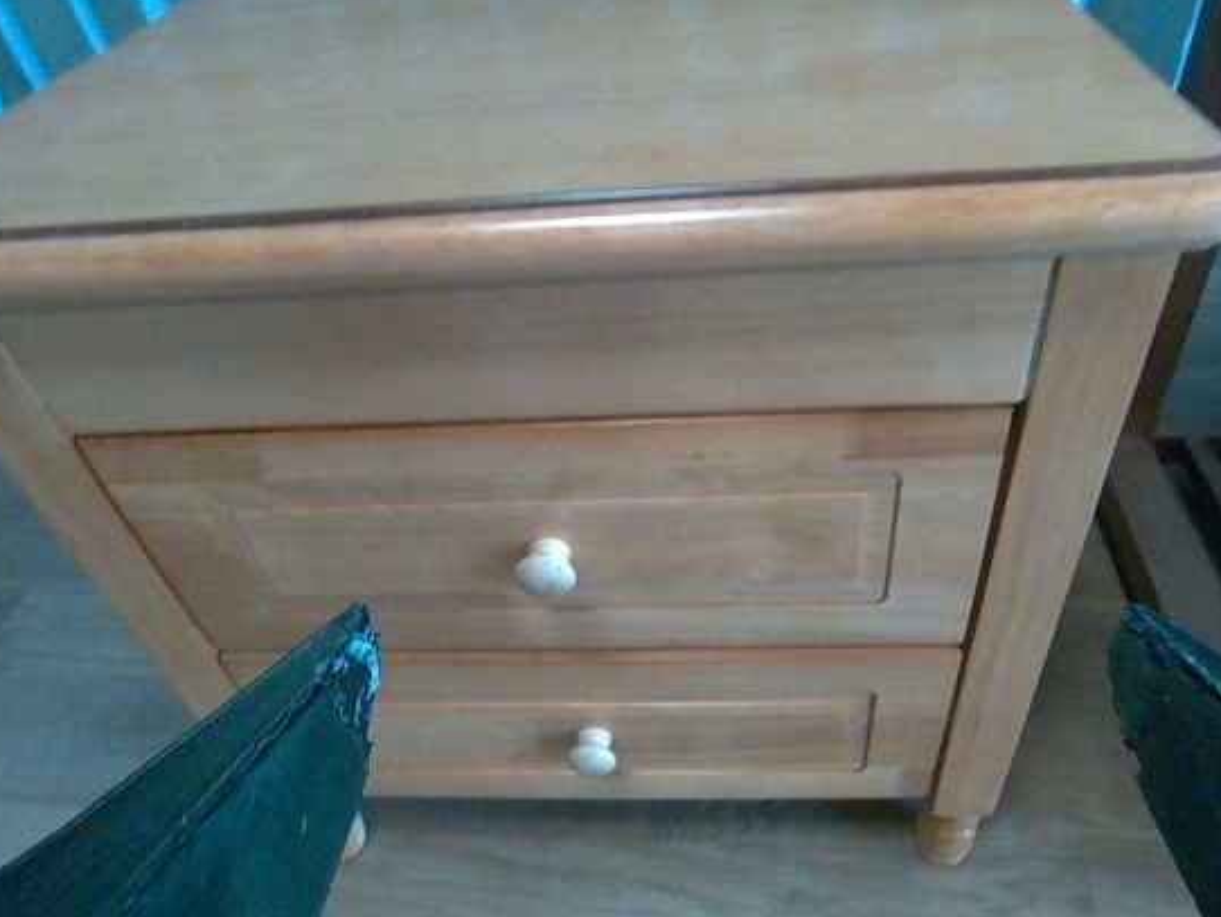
Question: Is the round pale knob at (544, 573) too wide to be grasped by fingers that can open only to 1 cm? Write 1 for yes and 0 for no.
Answer: 1

Question: What horizontal direction, left or right, takes the round pale knob to the drawer at (794, 528) in this picture?
Answer: right

